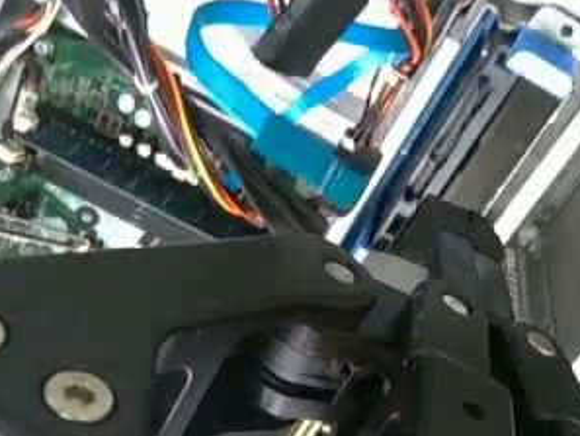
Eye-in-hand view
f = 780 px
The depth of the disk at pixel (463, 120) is 202 mm.
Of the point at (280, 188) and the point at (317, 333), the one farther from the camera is the point at (280, 188).
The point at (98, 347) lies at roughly 83 mm from the camera.
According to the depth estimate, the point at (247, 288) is 104 mm from the camera.
